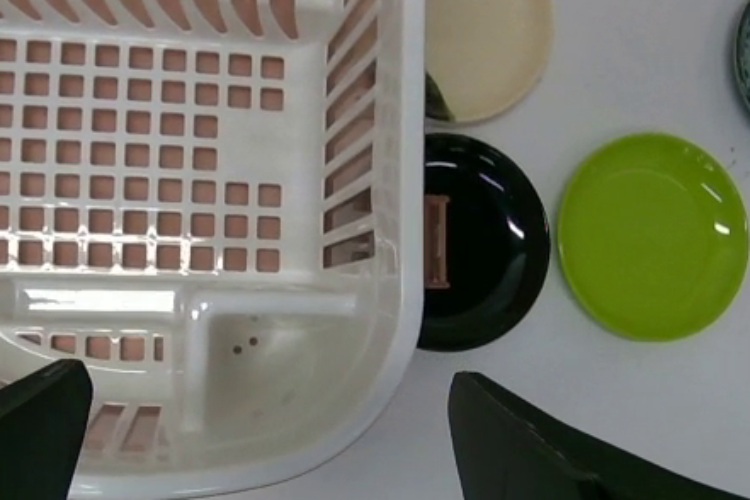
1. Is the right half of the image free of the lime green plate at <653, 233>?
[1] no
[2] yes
1
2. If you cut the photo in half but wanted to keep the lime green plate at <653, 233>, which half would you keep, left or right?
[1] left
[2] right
2
